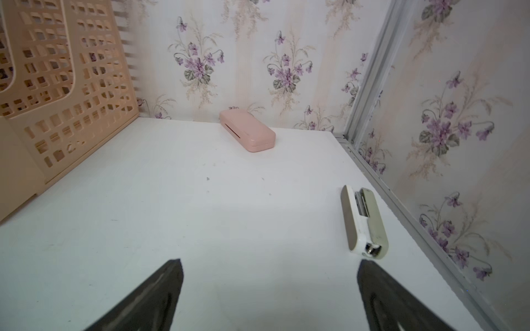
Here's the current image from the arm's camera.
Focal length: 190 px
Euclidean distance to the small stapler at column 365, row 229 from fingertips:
187 mm.
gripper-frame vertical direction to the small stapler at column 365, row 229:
Down.
